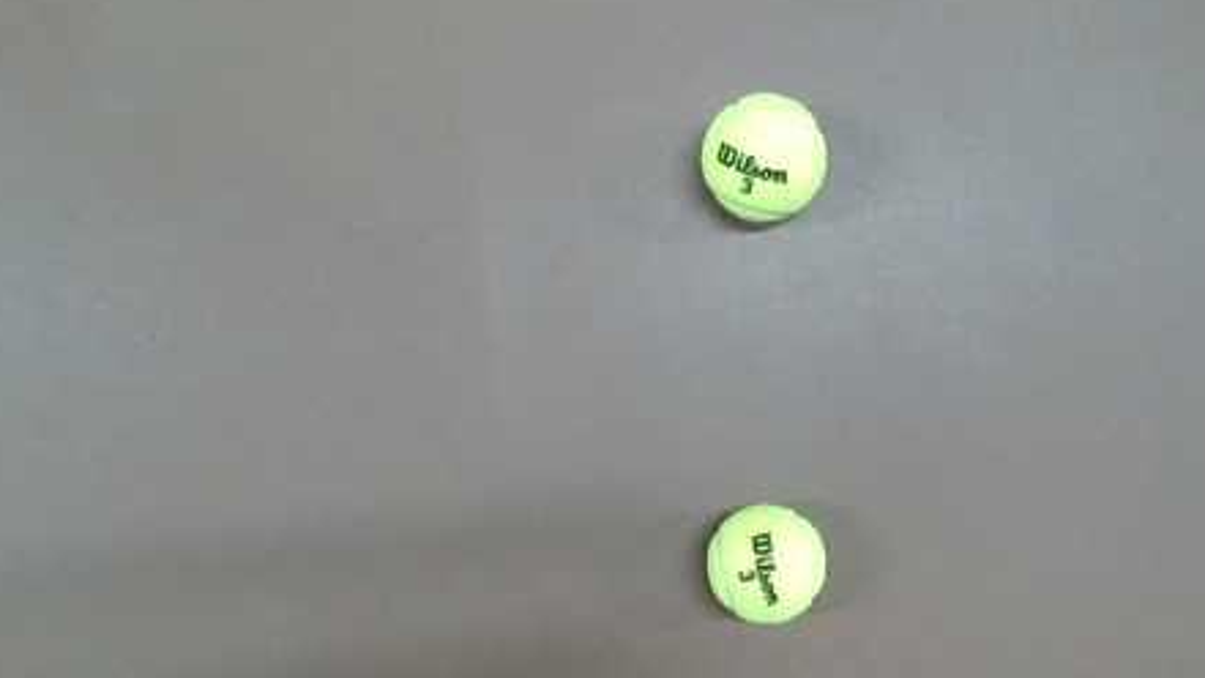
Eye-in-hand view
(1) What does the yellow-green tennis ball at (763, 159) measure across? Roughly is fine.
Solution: 7 centimetres wide.
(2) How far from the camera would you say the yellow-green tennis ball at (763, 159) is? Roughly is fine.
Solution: 57 centimetres from the camera.
